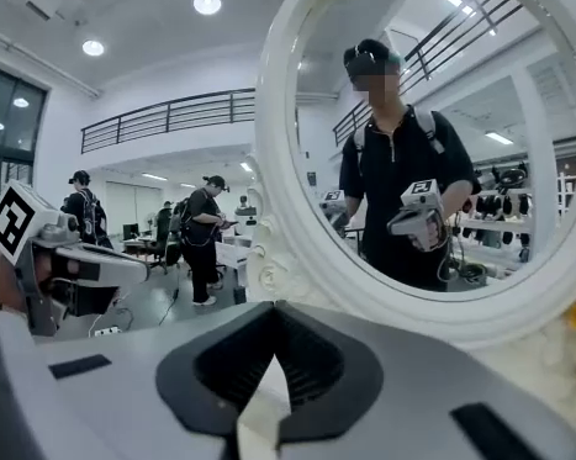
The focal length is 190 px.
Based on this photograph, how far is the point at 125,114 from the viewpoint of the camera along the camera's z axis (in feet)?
9.761

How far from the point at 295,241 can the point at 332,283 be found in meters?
0.081

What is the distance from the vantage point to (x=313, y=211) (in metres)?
0.294

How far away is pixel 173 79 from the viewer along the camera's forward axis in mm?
2991

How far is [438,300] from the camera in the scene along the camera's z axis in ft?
0.652

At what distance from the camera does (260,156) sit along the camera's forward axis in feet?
1.003

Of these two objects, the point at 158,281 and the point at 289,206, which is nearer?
the point at 289,206

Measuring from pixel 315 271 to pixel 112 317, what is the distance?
2.551 metres

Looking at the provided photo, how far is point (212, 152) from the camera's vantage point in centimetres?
360.2

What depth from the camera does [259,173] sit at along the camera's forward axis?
1.046 feet

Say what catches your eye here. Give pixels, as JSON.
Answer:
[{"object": "ornate white oval mirror", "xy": [283, 143]}]

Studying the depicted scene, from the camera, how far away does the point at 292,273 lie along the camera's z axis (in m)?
0.312

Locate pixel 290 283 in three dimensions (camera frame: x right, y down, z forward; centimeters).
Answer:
(0.5, 9.1, 31.6)

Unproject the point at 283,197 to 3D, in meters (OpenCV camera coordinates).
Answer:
(-0.007, -0.050, 0.288)

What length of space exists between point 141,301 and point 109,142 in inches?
161.88

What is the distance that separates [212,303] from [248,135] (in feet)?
10.226

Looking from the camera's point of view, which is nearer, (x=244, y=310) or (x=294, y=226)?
(x=244, y=310)

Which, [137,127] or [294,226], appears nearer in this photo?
[294,226]
